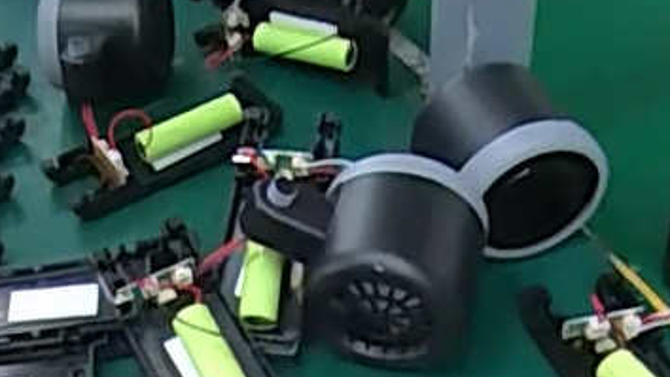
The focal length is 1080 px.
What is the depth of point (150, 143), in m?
0.46
